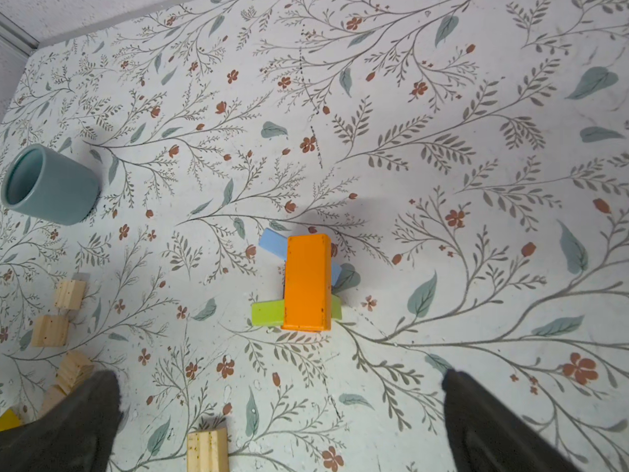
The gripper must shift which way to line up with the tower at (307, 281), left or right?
Right
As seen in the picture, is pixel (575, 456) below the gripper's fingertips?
Yes
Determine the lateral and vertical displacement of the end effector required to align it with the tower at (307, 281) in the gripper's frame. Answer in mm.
18 mm to the right, 58 mm down
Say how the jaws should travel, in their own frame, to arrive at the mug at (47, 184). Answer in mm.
256 mm to the left, 68 mm down, 281 mm forward
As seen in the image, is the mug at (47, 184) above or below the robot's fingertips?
Above
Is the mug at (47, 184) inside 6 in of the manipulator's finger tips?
No
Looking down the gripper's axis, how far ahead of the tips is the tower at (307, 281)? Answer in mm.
114 mm
